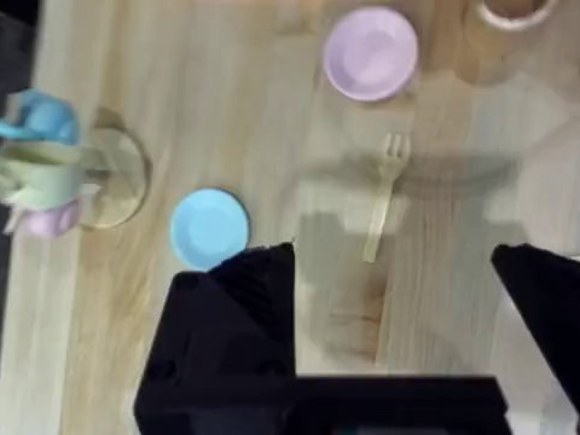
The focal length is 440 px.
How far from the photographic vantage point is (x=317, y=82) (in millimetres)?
402

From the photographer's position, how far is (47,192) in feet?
1.030

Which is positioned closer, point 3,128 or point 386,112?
point 3,128

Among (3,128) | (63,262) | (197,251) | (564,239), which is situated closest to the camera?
(3,128)

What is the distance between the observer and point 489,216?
0.362 meters

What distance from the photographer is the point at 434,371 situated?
1.227 ft

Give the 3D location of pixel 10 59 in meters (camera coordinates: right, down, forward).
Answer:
(-1.001, -0.564, 1.592)

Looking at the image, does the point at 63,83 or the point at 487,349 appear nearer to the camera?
the point at 487,349

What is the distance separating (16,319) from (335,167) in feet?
1.285

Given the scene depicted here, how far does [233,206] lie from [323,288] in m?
0.112

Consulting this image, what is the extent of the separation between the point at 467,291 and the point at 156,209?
0.302 m

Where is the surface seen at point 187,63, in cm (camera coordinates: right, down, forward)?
(-10.0, -15.2, 43.6)

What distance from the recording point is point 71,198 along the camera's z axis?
33.6 centimetres

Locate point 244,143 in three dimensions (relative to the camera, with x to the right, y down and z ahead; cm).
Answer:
(-4.3, -7.1, 42.0)

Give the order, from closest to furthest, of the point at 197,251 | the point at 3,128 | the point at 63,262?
the point at 3,128
the point at 197,251
the point at 63,262

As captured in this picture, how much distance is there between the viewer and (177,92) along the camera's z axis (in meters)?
0.439

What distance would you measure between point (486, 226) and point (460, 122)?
0.293 ft

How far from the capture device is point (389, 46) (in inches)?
14.89

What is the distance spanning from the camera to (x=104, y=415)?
0.462m

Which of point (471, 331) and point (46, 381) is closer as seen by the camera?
point (471, 331)

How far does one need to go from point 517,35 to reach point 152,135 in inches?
13.13

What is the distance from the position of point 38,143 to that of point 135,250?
14.7cm

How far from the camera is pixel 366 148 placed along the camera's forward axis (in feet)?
1.276
